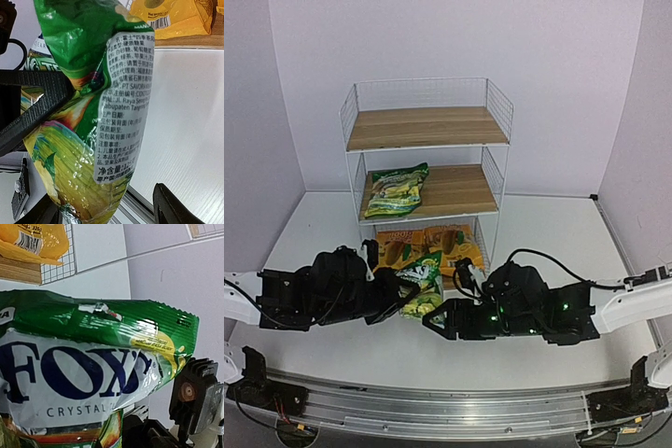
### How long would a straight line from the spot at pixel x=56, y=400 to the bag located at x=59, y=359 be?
0.5in.

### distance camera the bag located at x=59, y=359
2.7in.

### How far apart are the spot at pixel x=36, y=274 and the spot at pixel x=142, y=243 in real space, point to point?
22.5in.

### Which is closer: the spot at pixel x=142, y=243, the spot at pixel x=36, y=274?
The spot at pixel x=36, y=274.

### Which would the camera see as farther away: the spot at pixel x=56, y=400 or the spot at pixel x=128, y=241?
The spot at pixel x=128, y=241.

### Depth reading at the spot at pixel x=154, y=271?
29.5in.

